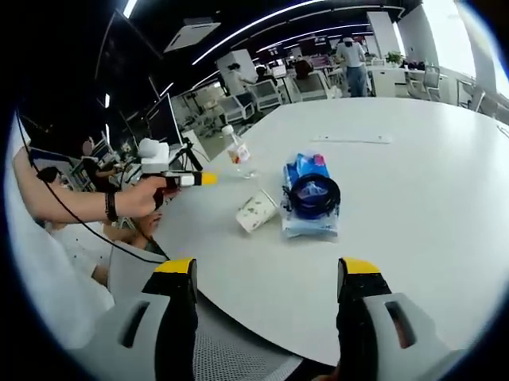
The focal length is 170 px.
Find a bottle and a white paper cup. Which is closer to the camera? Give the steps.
Bottle: pixel (235, 146), depth ≈ 46.3 cm
White paper cup: pixel (260, 208), depth ≈ 33.1 cm
Comparison: 33.1 < 46.3
Closer to the camera: white paper cup
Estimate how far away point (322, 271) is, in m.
0.235
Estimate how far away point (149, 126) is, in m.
0.719
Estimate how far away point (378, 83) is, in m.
1.916
